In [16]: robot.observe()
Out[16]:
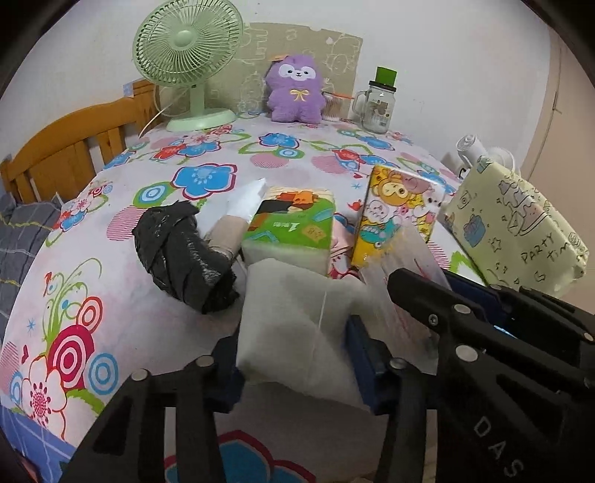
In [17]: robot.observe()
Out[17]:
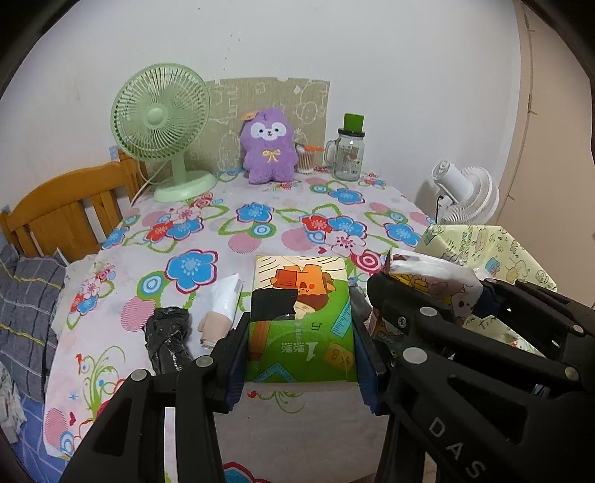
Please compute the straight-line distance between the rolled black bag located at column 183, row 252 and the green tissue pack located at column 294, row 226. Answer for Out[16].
68 mm.

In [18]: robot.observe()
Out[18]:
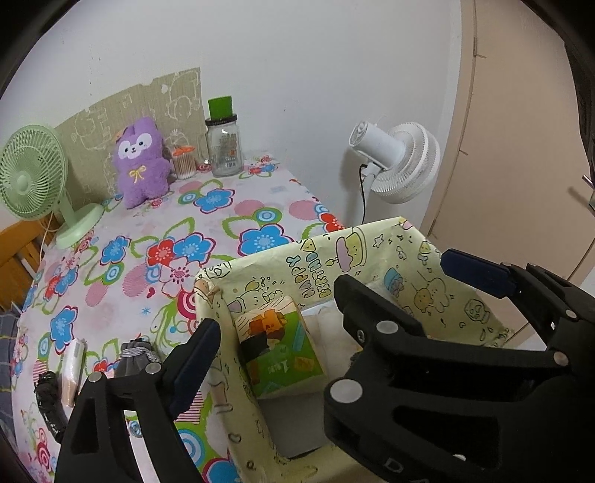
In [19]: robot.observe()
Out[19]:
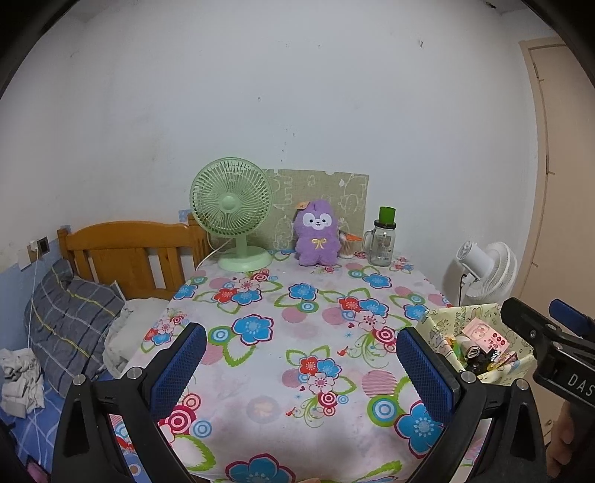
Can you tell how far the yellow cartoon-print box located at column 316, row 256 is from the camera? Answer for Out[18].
184 mm.

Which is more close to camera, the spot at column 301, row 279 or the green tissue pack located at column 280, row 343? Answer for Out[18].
The green tissue pack located at column 280, row 343.

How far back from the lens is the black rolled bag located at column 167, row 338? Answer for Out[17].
172 mm.

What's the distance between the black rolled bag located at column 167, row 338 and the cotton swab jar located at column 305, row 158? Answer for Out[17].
550 mm.

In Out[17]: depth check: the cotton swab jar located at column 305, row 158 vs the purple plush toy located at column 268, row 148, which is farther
The cotton swab jar.

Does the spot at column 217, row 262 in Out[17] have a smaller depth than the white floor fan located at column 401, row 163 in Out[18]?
Yes.

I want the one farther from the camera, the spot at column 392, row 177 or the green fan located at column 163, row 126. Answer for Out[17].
The spot at column 392, row 177.

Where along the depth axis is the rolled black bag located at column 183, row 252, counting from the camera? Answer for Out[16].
116 mm.

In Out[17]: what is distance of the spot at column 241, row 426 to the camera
153 mm.

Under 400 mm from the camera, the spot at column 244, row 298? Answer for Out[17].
Yes.

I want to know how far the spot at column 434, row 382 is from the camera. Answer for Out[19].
68 mm.

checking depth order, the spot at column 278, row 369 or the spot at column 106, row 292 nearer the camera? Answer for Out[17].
The spot at column 278, row 369.

